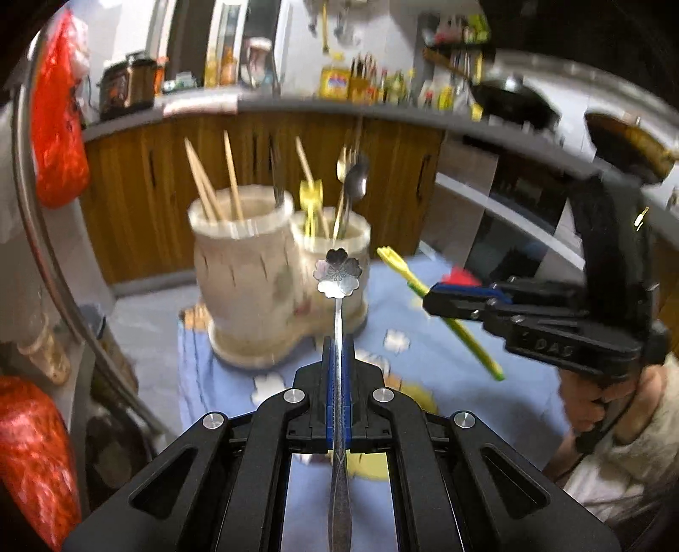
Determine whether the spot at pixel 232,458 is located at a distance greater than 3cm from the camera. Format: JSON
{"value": true}
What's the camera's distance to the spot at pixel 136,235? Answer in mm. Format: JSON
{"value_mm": 817}
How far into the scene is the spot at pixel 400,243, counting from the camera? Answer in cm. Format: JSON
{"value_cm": 90}
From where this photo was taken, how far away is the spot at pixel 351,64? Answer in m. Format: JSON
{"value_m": 1.10}
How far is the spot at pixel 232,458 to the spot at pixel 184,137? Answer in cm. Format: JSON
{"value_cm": 101}
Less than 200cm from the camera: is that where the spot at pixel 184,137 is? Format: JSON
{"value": true}
